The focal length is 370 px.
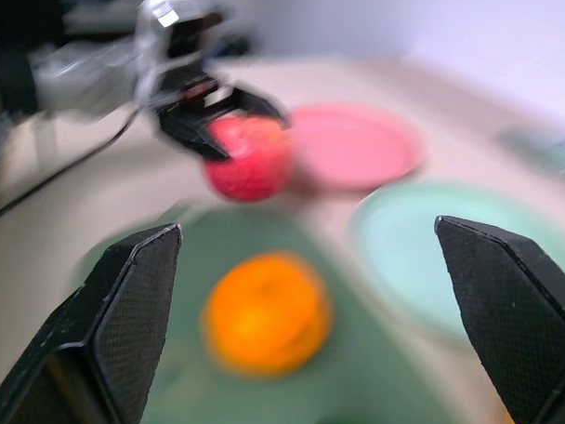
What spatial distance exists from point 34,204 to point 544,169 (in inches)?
23.61

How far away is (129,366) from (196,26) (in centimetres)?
26.6

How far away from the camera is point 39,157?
421 mm

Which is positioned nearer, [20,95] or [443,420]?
[443,420]

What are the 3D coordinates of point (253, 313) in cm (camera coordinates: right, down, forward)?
(-1.7, 6.1, 21.9)

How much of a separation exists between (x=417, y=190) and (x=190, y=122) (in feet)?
0.83

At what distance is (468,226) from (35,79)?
1.110 ft

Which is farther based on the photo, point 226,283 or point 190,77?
point 190,77

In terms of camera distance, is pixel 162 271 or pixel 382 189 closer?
pixel 162 271

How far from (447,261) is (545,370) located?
0.04 metres

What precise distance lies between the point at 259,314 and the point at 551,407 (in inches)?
6.68

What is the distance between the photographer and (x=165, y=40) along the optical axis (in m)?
0.26

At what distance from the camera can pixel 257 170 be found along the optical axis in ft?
0.96

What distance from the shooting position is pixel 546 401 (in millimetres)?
62

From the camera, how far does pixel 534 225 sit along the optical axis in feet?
1.20

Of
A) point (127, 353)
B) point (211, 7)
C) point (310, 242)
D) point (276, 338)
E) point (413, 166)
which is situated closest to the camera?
point (127, 353)

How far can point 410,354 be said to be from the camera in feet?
0.83

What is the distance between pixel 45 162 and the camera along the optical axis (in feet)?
1.36

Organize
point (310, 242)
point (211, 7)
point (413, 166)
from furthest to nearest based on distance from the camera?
point (413, 166)
point (310, 242)
point (211, 7)

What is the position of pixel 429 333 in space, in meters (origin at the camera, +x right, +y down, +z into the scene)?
(0.107, 0.088, 0.269)

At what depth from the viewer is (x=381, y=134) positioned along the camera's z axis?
513 mm

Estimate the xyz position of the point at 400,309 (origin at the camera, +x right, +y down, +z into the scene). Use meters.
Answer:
(0.091, 0.075, 0.284)

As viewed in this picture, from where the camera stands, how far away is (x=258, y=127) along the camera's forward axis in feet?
0.98
